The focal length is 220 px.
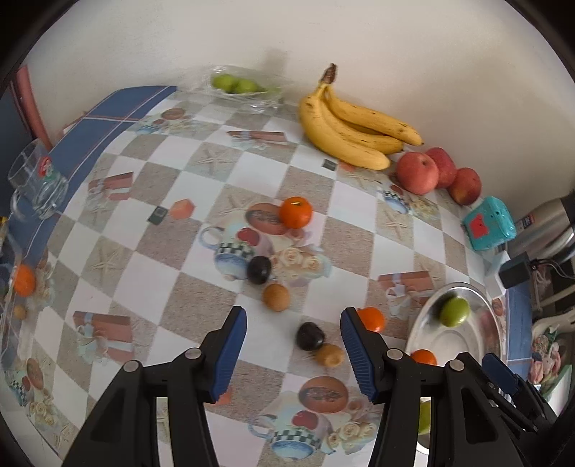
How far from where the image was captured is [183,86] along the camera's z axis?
0.28 metres

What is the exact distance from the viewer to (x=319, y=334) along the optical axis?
0.613 ft

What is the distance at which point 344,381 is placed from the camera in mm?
190

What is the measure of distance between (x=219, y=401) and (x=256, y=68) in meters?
0.52

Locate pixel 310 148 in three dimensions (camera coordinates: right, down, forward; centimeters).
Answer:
(2.9, -15.9, 30.9)

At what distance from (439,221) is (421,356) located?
0.746 feet

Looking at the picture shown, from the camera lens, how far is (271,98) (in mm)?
269

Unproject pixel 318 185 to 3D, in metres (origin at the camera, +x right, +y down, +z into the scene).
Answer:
(0.035, -0.088, 0.277)

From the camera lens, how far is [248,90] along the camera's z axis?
31.6 cm

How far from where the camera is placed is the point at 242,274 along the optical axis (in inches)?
8.53

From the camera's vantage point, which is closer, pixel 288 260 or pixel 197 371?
pixel 197 371

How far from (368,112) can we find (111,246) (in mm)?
408

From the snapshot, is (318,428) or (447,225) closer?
(318,428)

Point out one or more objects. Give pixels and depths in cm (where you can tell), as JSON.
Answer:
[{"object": "small orange", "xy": [295, 212], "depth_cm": 22.5}, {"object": "bowl", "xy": [492, 334]}, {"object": "brown fruit", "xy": [329, 355], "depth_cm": 17.9}, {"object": "glass mug", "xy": [36, 186]}, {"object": "dark fruit", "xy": [309, 335], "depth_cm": 18.6}]

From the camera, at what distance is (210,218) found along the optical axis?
23.4 centimetres

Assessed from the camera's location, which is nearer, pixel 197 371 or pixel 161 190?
pixel 197 371

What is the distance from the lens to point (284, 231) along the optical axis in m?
0.24

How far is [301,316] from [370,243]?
12.4 cm
